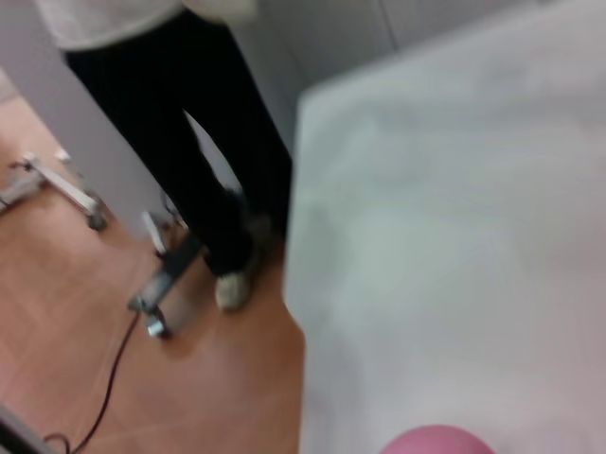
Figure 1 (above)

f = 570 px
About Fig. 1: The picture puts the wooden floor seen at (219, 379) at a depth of 1.74 m.
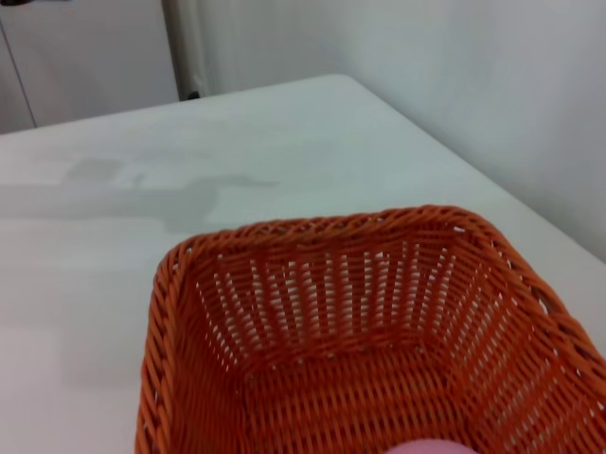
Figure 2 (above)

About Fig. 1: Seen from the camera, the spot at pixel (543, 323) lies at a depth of 0.42 m.
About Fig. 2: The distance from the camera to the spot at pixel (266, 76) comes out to 1.28 m.
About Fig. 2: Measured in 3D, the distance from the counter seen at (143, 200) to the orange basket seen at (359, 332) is 0.30 m.
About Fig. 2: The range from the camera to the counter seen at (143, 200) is 0.60 m.
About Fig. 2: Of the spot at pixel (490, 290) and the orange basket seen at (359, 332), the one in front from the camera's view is the spot at pixel (490, 290).
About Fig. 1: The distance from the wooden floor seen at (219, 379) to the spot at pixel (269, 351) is 0.17 m.
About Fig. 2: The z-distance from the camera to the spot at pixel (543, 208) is 0.56 m.
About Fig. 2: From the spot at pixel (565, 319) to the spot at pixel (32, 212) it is 0.51 m.
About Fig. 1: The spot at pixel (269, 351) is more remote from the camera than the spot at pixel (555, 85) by 1.11 m.
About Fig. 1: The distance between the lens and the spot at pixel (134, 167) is 2.27 m.
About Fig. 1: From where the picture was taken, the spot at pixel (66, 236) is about 2.86 m away.
